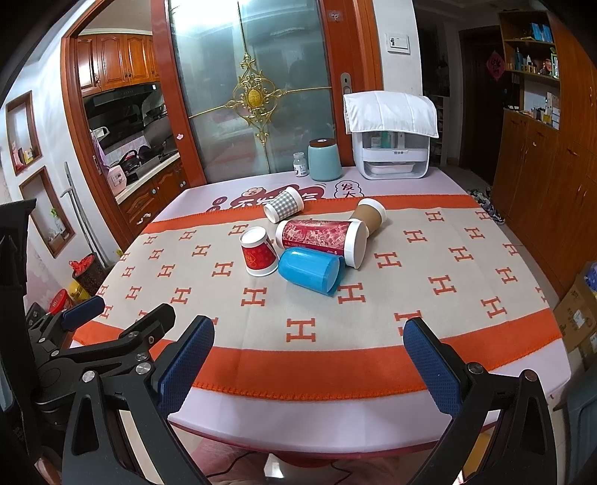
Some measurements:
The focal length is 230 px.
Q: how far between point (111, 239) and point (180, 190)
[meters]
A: 0.926
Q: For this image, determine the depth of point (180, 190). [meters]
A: 1.917
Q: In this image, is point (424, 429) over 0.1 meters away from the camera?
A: yes
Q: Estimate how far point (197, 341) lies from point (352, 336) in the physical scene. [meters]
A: 0.272
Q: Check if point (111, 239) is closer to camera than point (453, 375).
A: no
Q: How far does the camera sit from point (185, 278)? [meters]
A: 0.474
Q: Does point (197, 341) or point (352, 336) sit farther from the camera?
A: point (352, 336)
